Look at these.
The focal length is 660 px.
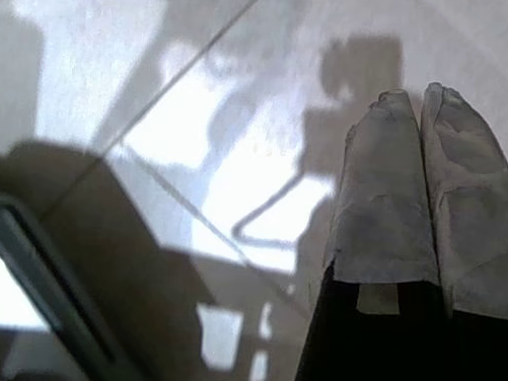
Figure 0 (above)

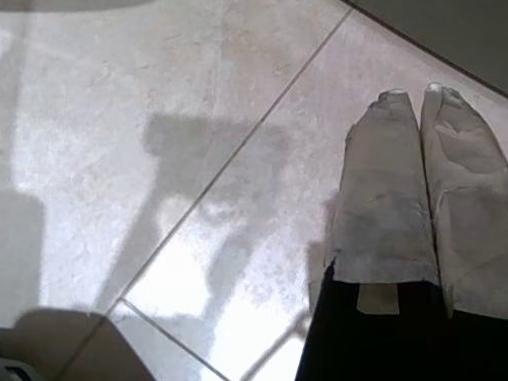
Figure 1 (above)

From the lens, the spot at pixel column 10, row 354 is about 67.3 centimeters away.
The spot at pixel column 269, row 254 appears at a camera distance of 66.2 centimeters.
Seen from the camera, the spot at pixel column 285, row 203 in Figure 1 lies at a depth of 66.9 centimeters.
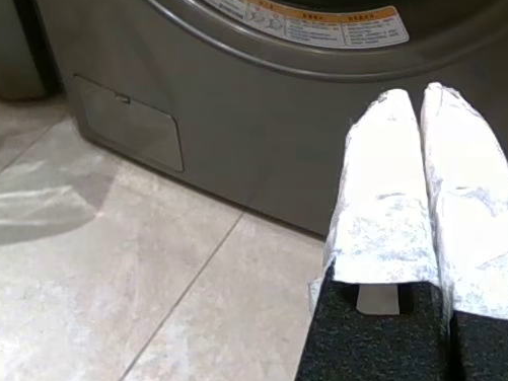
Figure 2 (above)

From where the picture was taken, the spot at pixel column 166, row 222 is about 92.4 centimeters away.
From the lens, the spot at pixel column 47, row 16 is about 83.6 centimeters away.
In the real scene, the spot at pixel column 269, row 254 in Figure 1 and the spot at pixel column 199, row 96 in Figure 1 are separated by 18.0 centimeters, point to point.
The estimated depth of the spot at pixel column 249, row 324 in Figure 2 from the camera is 82.5 centimeters.
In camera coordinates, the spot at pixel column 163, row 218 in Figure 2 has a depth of 92.9 centimeters.
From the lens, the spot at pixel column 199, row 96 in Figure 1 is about 69.9 centimeters away.
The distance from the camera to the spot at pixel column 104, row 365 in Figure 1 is 66.1 centimeters.
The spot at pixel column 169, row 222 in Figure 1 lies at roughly 67.9 centimeters from the camera.
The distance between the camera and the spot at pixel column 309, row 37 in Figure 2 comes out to 66.5 centimeters.
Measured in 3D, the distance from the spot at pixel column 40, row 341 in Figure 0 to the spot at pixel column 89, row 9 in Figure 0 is 34.1 centimeters.
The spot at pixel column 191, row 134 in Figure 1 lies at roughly 69.3 centimeters from the camera.
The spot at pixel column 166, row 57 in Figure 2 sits 76.8 centimeters from the camera.
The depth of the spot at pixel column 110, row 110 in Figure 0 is 64.5 centimeters.
